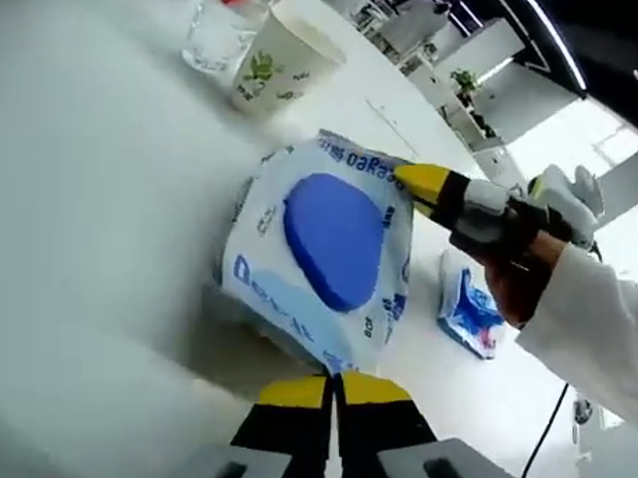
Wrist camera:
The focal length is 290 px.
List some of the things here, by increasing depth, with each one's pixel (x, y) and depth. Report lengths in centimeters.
1. blue white tissue pack: [317, 249], 15.3 cm
2. paper cup: [289, 56], 17.0 cm
3. blue white tissue pack: [467, 313], 31.0 cm
4. green potted plant: [466, 82], 297.6 cm

